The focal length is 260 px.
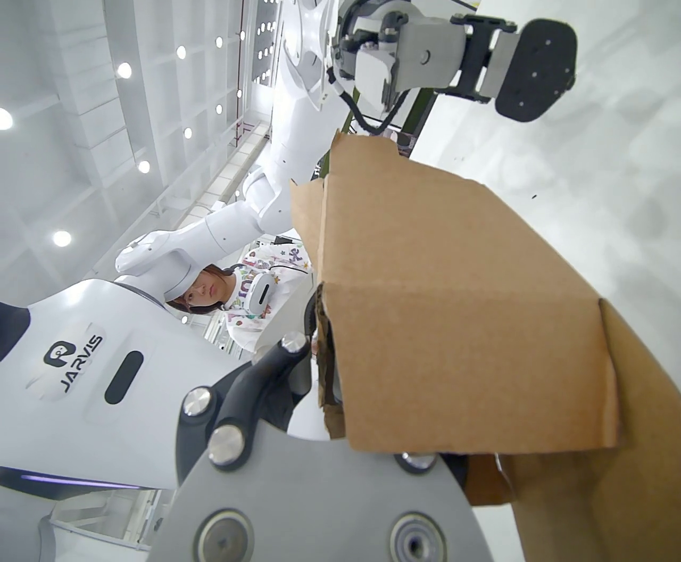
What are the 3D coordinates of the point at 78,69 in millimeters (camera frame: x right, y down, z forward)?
(-3335, -2516, 2881)

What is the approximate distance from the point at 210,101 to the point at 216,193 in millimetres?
1849

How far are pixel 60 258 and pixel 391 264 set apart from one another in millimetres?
5373

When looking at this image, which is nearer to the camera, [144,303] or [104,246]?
[144,303]

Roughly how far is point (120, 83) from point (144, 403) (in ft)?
17.511

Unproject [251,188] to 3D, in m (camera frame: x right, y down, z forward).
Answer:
(-0.166, -0.151, 0.490)

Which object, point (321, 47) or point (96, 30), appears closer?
point (321, 47)

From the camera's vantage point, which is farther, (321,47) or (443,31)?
(321,47)

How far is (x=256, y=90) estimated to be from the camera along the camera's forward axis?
5618mm

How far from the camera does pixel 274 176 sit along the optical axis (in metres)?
0.430

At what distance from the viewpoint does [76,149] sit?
3388mm

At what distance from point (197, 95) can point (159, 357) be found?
19.693 ft

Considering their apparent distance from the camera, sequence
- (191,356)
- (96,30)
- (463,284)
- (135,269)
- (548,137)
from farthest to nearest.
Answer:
(96,30) > (135,269) > (191,356) > (548,137) > (463,284)

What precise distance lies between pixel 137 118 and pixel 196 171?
1.458 metres

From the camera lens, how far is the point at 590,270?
0.172 meters

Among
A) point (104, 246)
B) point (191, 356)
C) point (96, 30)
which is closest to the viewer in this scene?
point (191, 356)

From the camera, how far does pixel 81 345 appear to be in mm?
293

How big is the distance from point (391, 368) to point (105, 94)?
5.308m

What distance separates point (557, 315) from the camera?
2.51 inches

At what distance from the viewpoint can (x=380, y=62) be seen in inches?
5.29

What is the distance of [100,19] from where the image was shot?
111.14 inches

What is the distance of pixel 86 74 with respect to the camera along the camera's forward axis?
300.1cm

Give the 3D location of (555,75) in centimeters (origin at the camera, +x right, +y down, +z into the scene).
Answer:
(13.4, -11.6, 14.2)
